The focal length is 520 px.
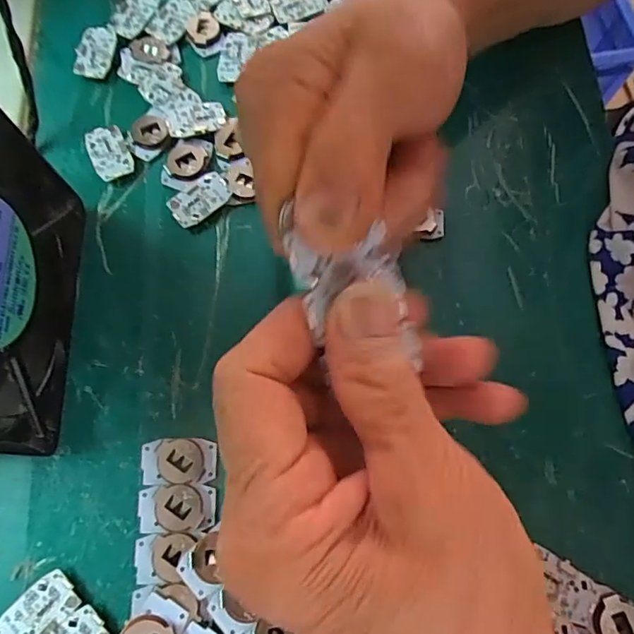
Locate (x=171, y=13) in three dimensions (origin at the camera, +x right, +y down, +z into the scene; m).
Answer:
(-0.078, -0.163, 0.279)

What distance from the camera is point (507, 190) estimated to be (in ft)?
0.842

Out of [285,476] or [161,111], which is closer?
[285,476]

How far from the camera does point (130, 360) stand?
22.9 centimetres

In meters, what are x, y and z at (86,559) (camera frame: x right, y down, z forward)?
(-0.091, 0.096, 0.206)

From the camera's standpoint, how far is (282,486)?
0.410 ft

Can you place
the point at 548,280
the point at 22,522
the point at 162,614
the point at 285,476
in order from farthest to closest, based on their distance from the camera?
the point at 548,280 → the point at 22,522 → the point at 162,614 → the point at 285,476

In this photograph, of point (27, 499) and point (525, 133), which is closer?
point (27, 499)

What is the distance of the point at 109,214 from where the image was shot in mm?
250

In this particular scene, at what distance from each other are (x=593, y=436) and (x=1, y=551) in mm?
247

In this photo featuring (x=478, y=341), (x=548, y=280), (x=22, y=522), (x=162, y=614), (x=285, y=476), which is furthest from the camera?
(x=548, y=280)

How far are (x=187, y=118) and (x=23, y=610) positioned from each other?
8.75 inches

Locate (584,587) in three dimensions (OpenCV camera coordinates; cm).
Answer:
(10.4, 10.5, 20.2)

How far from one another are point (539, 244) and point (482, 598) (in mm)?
181

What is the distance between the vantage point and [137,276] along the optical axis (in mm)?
243

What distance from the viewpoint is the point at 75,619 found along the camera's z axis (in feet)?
0.642

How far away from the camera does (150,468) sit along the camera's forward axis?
21.1 cm

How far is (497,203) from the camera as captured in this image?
0.254 metres

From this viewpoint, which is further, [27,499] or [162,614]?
[27,499]

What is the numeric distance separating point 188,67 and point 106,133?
5.7 cm

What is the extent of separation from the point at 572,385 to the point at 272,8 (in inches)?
9.64

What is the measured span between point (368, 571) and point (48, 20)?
0.313 meters

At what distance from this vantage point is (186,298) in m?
0.240
